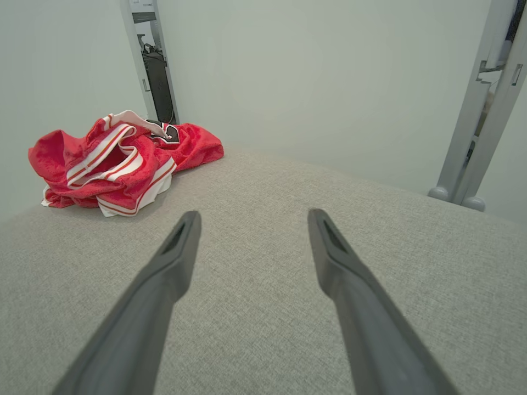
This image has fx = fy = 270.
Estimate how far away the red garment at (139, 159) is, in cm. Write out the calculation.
Actual size ≈ 26.4 cm
Opposite edges: (46, 187), (215, 137)
Apparent size = sqrt((215 - 46)^2 + (187 - 137)^2) = 176 px
Distance = focal length * actual size / apparent size = 270 * 26.4 / 176 = 40.5 cm
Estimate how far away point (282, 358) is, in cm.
18.5
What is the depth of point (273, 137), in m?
0.857
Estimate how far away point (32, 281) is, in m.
0.280
